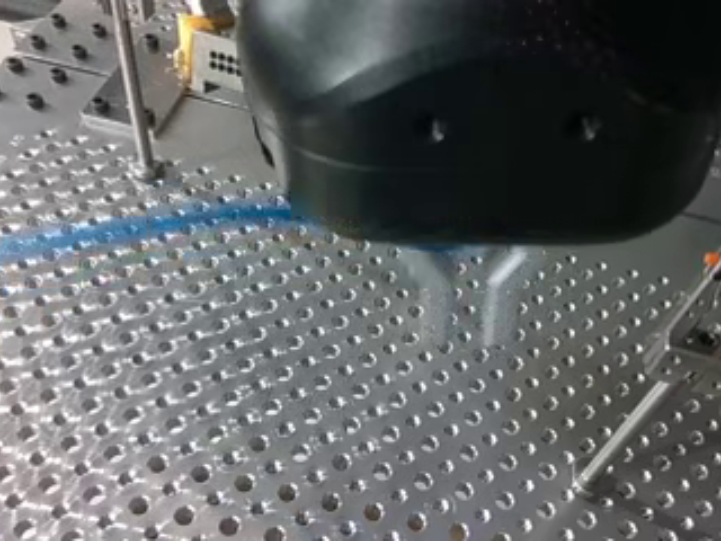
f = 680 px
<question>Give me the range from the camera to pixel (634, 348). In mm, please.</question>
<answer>389 mm</answer>
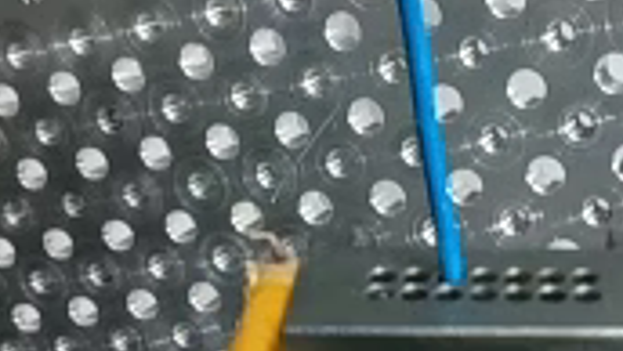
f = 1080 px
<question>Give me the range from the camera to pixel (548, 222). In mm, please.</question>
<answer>247 mm</answer>
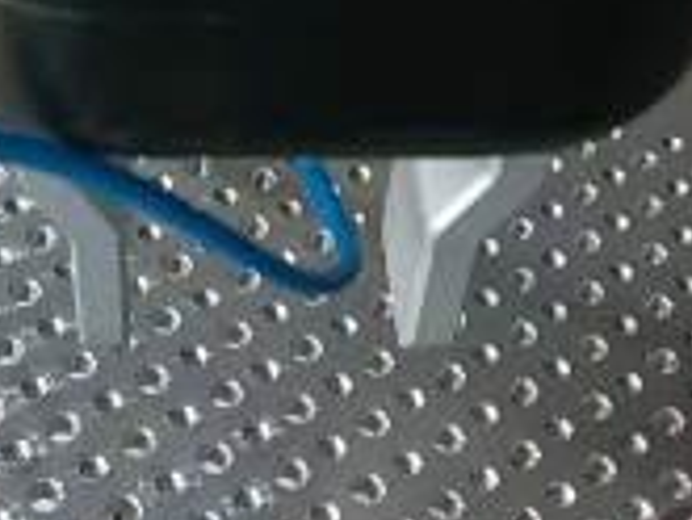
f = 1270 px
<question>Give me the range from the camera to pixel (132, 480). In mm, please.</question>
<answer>318 mm</answer>
